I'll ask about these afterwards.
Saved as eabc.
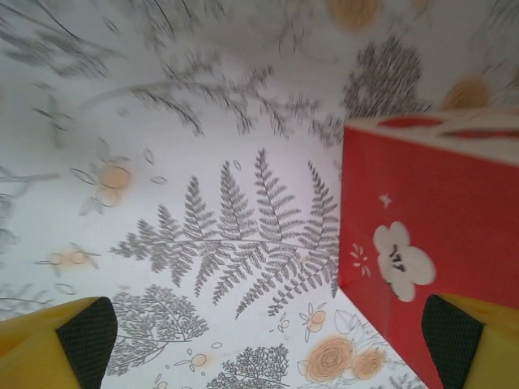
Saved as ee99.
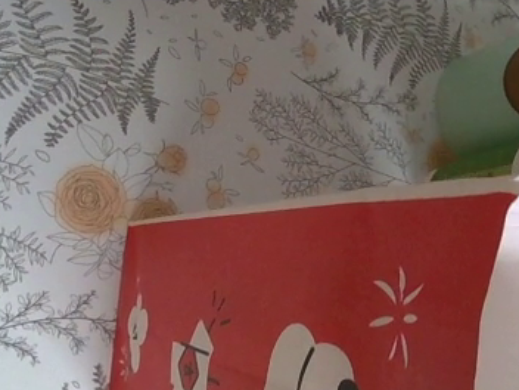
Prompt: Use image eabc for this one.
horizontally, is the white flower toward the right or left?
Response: right

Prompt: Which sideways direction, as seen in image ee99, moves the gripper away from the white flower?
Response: right

